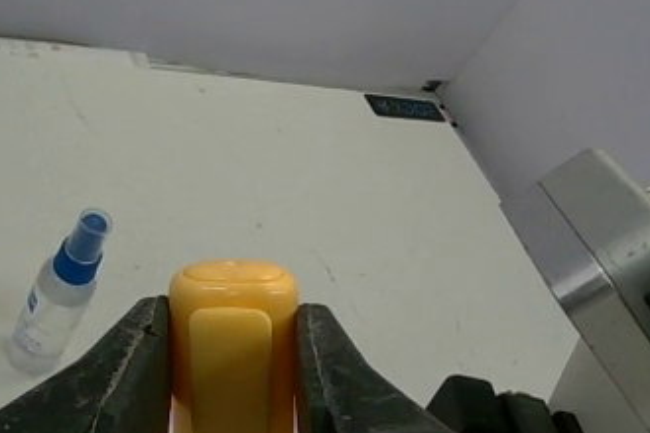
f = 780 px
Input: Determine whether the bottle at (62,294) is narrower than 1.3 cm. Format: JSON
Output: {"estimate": false}
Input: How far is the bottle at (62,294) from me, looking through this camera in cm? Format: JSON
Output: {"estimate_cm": 40.7}
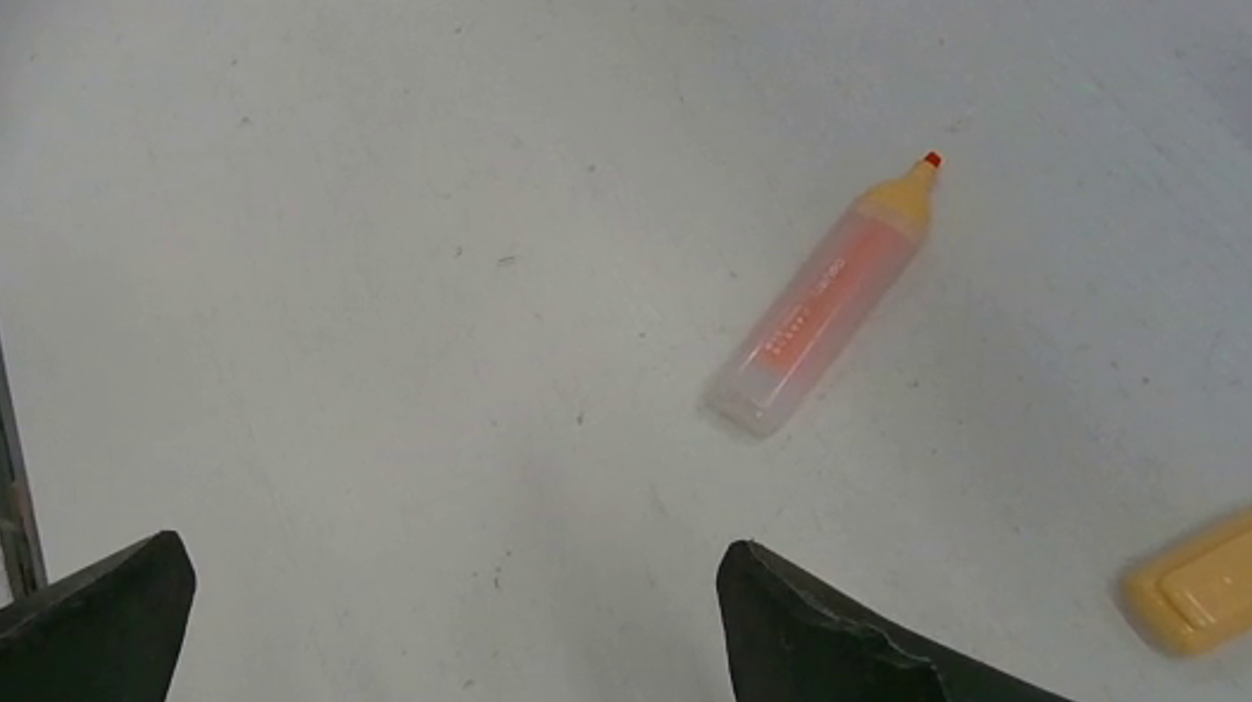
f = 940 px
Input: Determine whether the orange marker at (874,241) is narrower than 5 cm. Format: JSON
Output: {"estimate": true}
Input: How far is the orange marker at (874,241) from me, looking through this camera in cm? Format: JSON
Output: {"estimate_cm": 27.6}
